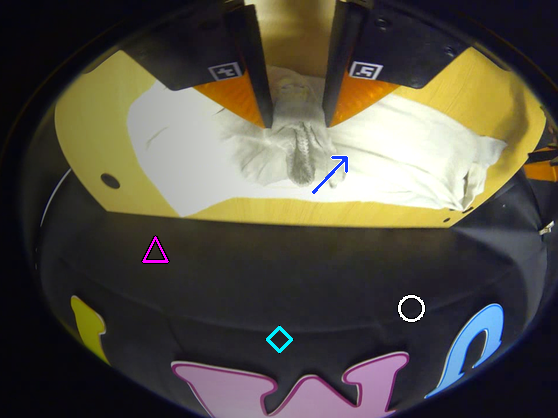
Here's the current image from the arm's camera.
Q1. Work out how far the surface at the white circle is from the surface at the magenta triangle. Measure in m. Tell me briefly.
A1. Looks like 0.514 metres.

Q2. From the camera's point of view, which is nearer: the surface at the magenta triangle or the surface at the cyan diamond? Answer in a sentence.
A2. The nearer one is the surface at the cyan diamond.

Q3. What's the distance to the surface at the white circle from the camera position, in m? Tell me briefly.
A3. Roughly 0.224 metres.

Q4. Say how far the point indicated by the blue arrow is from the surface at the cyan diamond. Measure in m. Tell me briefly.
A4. Roughly 0.309 metres in a straight line.

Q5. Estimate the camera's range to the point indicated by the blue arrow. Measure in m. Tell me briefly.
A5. 0.227 metres.

